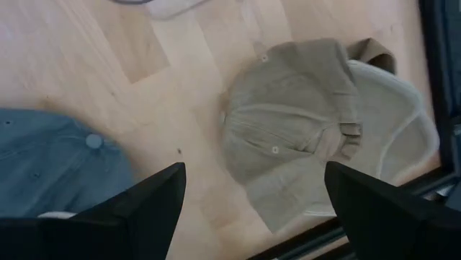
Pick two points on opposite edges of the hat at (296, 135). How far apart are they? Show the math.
True size ≈ 21.0 cm
Edges: (233, 176), (392, 75)
Apparent size = √((392 - 233)² + (176 - 75)²) = 188 px
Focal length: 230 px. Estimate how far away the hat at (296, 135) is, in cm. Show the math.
Depth = focal length × true size / apparent size = 230 × 21.0 / 188 = 25.7 cm
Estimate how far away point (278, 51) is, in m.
0.26
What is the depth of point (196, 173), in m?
0.29
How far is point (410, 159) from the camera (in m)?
0.32
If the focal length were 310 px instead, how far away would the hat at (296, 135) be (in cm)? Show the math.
Depth = focal length × true size / apparent size = 310 × 21.0 / 188 = 34.6 cm
